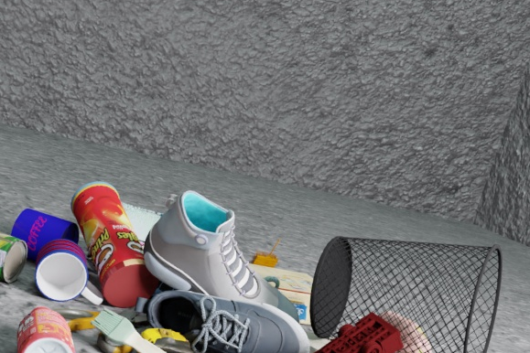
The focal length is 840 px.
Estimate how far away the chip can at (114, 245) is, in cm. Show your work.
Opposite edges: (85, 184), (135, 305)
Actual size parallel to the image plane ≈ 20.1 cm
Size in the image = √((135 − 85)² + (305 − 184)²) = 131 px
Depth = focal length × actual size ÷ size in the image = 840 × 20.1 ÷ 131 = 128.9 cm
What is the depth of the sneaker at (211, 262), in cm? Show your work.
Opposite edges: (147, 236), (298, 316)
Actual size parallel to the image plane ≈ 23.7 cm
Size in the image = √((298 − 147)² + (316 − 236)²) = 171 px
Depth = focal length × actual size ÷ size in the image = 840 × 23.7 ÷ 171 = 116.4 cm
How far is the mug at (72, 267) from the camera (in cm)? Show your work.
Opposite edges: (37, 287), (96, 288)
Actual size parallel to the image plane ≈ 8.6 cm
Size in the image = √((96 − 37)² + (288 − 287)²) = 59 px
Depth = focal length × actual size ÷ size in the image = 840 × 8.6 ÷ 59 = 122.4 cm
